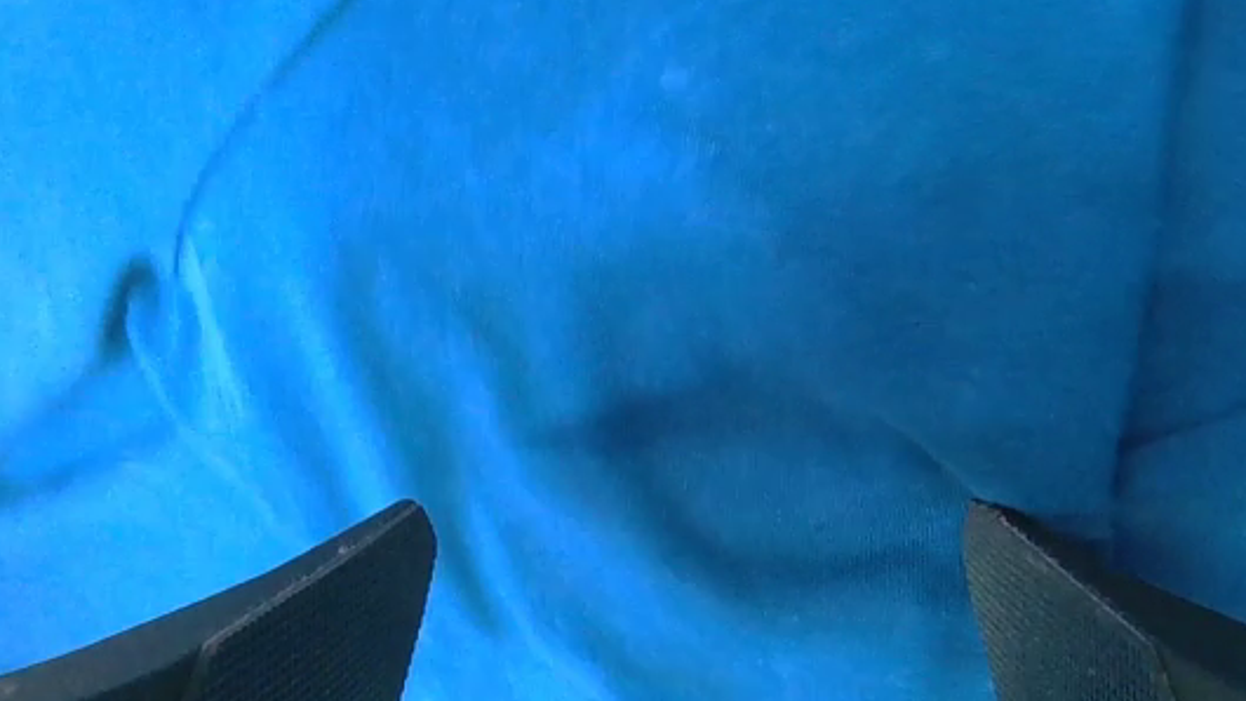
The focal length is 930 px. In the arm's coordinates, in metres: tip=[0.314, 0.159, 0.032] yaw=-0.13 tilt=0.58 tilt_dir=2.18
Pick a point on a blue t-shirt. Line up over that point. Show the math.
Blue t-shirt: pixel (694, 208)
Where the gripper would land: (727, 480)
Error right in the picture ≈ -0.003 m
Error up in the picture ≈ 0.048 m
Picture right, in the arm's axes = (cos(yaw), sin(yaw)) = (cos(-0.13), sin(-0.13)) = (0.992, -0.130)
Picture up, in the arm's axes = (-sin(yaw), cos(yaw)) = (0.130, 0.992)
Move = error right · picture right + error up · picture up = -0.003 · (0.992, -0.130) + 0.048 · (0.130, 0.992) = (0.003, 0.048) m
New position = tip + move = (0.314, 0.159) + (0.003, 0.048) = (0.317, 0.207) m
Length of the move = √(0.003² + 0.048²) = 0.048 m
Already lined up (within 0.02 m)? 0.048 ≥ 0.02, so no
